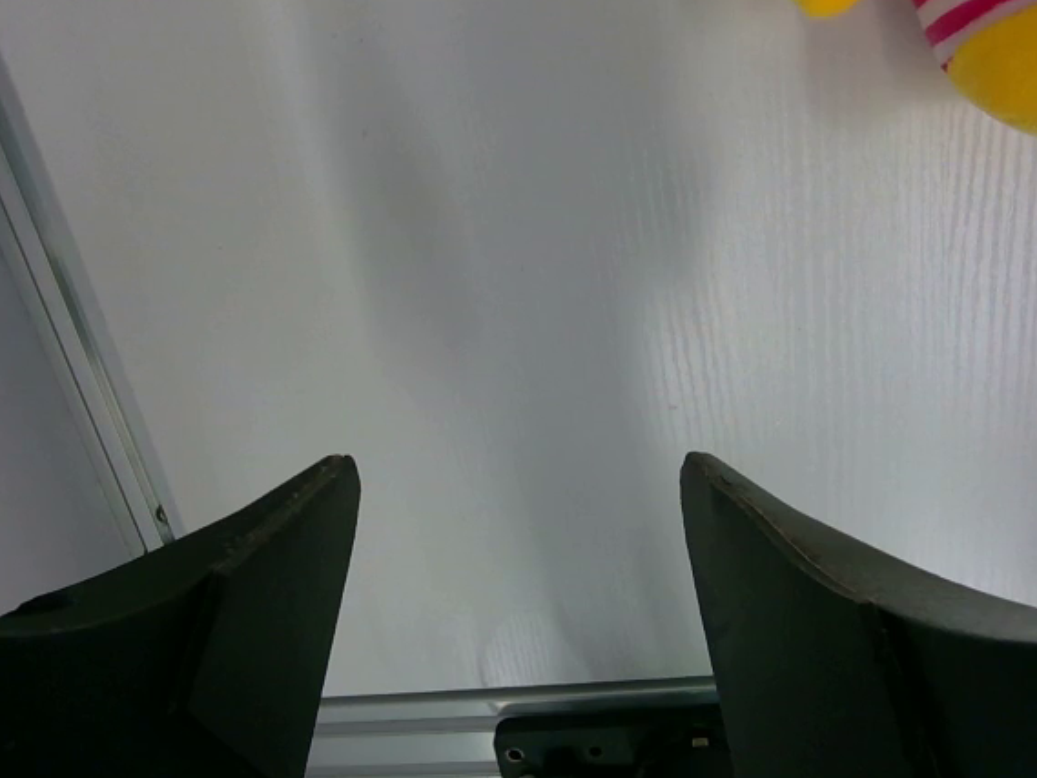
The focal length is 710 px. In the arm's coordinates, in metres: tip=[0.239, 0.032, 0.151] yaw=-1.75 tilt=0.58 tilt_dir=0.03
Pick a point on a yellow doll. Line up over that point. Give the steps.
Yellow doll: at (999, 6)
Going straight down, the gripper lands at: (568, 324)
Offset right in the image: about 0.110 m
Offset up in the image: about 0.098 m
Image right, in the arm's axes = (cos(yaw), sin(yaw)) = (cos(-1.75), sin(-1.75)) = (-0.178, -0.984)
Image up, in the arm's axes = (-sin(yaw), cos(yaw)) = (0.984, -0.178)
Move = offset right * image right + offset up * image up = 0.110 * (-0.178, -0.984) + 0.098 * (0.984, -0.178) = (0.077, -0.126) m
Target = tip + move = (0.239, 0.032) + (0.077, -0.126) = (0.316, -0.094) m
Length of the move = sqrt(0.077^2 + (-0.126)^2) = 0.148 m
Lined up before moving (within 0.02 m)? 0.148 >= 0.02, so no
